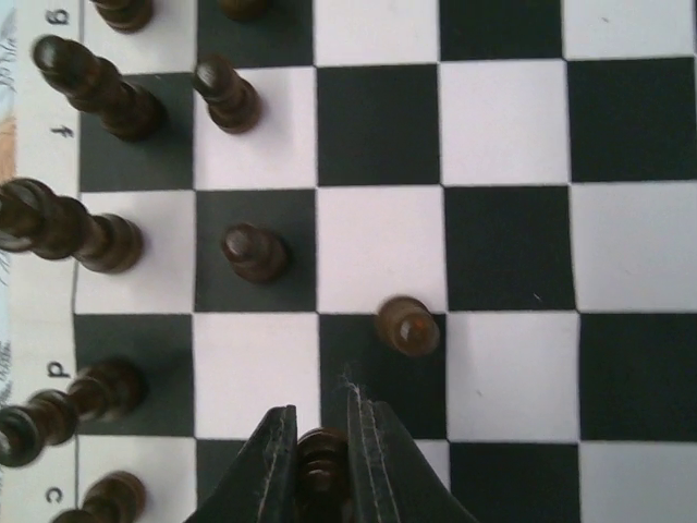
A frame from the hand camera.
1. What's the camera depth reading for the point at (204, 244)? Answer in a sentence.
From the lens, the point at (204, 244) is about 13.8 centimetres away.
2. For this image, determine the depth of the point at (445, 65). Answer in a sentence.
The estimated depth of the point at (445, 65) from the camera is 14.2 centimetres.
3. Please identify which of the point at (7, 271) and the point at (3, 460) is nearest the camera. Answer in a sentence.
For the point at (7, 271) versus the point at (3, 460), closer to the camera is the point at (3, 460).
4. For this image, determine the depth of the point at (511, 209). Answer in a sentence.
From where the picture was taken, the point at (511, 209) is about 13.9 centimetres away.
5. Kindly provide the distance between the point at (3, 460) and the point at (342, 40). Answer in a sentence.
The Euclidean distance from the point at (3, 460) to the point at (342, 40) measures 13.8 centimetres.
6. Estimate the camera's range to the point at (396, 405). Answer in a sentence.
From the lens, the point at (396, 405) is about 13.6 centimetres away.
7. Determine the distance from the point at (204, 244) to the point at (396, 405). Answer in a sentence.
Measured in 3D, the distance from the point at (204, 244) to the point at (396, 405) is 7.4 centimetres.
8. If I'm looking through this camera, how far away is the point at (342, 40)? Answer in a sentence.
In camera coordinates, the point at (342, 40) has a depth of 14.2 centimetres.
